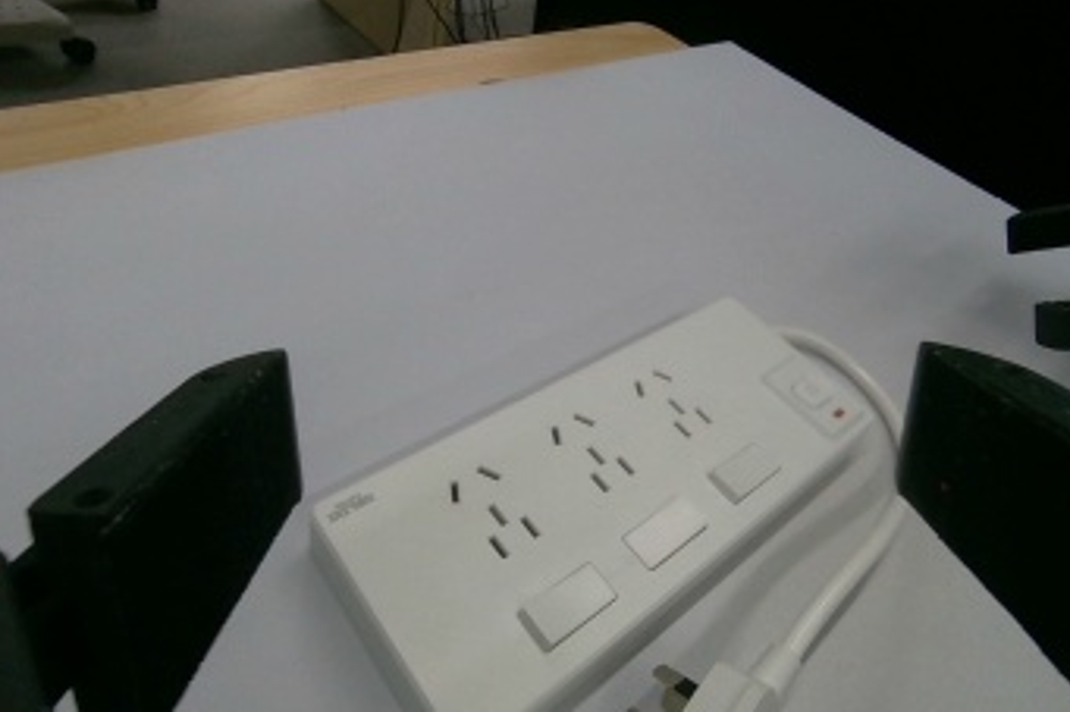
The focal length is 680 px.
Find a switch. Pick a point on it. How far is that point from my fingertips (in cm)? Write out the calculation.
Where the fingertips would meet: pixel (585, 381), depth ≈ 11.4 cm
Switch: pixel (566, 606), depth ≈ 20.0 cm
Forward = object depth − fingertip depth = 20.0 − 11.4 = 8.6 cm
Right of the fingertips ≈ 0.2 cm
Down from the fingertips ≈ 7.2 cm
Total distance = √(forward² + right² + down²) = √(8.6² + 0.2² + 7.2²) = 11.2 cm
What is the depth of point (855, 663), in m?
0.23
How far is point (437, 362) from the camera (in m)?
0.29
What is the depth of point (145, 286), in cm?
29.0
